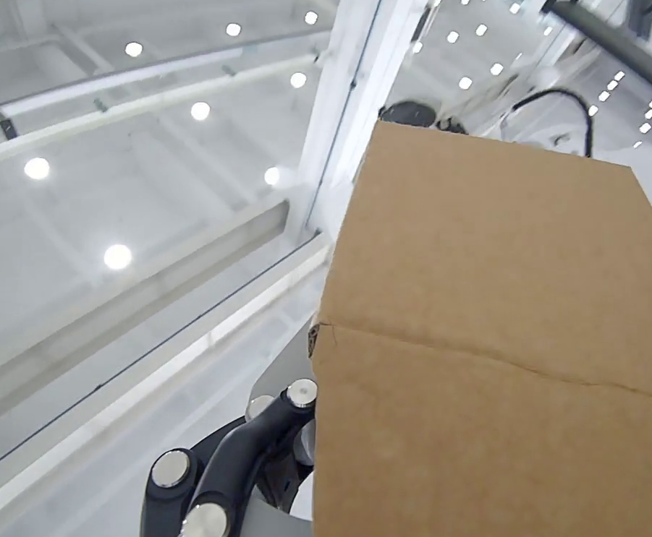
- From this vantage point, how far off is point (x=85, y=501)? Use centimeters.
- It's roughly 224.3 cm from the lens.
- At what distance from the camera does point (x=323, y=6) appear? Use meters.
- 5.003 m.
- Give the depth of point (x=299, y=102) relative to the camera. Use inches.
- Approximately 195.1 in.
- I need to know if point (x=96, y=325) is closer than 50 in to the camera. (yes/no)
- no
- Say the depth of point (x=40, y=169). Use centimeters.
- Approximately 358.8 cm.
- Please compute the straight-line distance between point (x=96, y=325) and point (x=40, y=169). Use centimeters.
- 203.8 cm
